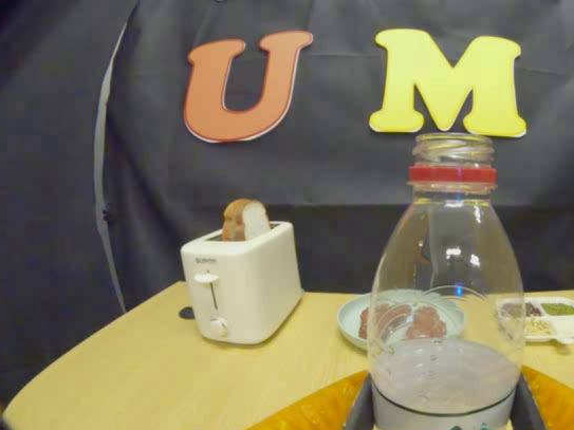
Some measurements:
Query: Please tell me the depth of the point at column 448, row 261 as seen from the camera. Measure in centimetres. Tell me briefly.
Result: Roughly 9.5 cm.
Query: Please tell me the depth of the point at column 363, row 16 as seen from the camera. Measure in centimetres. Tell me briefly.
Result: Roughly 69.1 cm.
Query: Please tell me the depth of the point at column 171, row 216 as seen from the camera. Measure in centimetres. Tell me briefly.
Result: Roughly 81.6 cm.
